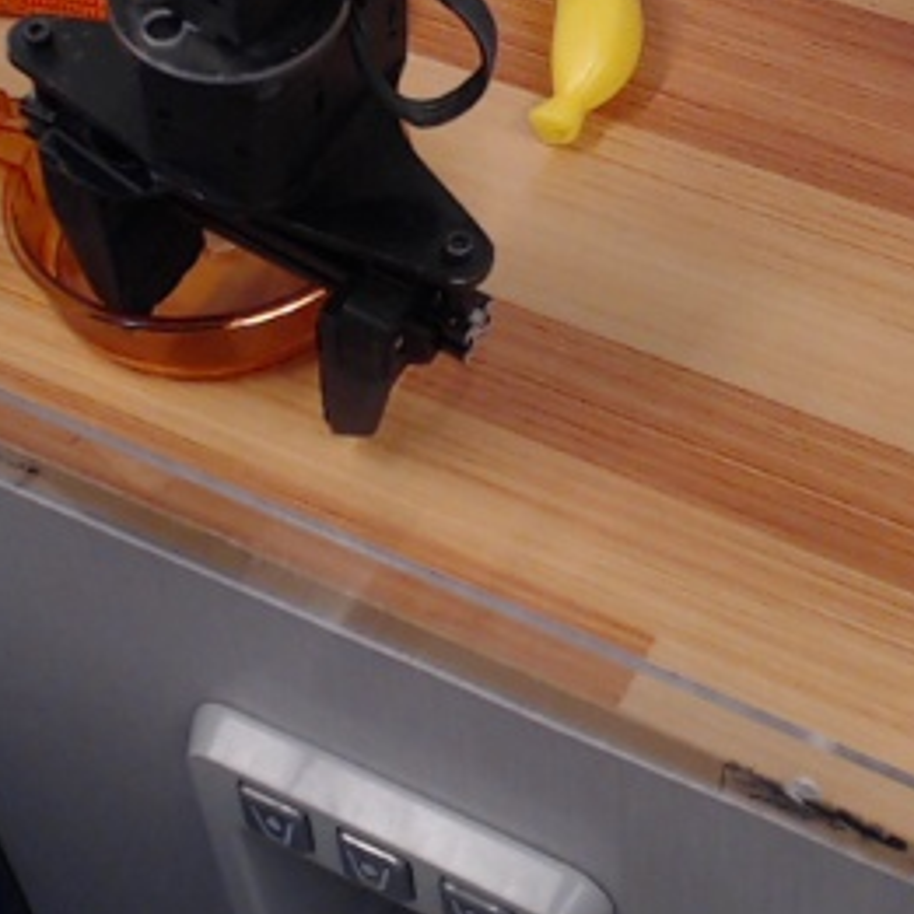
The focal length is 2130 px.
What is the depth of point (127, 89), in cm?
38.9
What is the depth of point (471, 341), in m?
0.390
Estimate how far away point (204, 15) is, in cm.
33.5
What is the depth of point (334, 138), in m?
0.384
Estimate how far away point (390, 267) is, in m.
0.374
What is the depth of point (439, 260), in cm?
37.3
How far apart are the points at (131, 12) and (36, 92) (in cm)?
7.2
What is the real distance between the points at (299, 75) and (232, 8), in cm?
2.0
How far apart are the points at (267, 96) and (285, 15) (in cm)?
1.5
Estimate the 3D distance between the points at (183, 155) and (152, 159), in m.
0.010
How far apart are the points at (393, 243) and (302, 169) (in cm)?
2.1
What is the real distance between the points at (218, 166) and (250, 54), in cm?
3.9
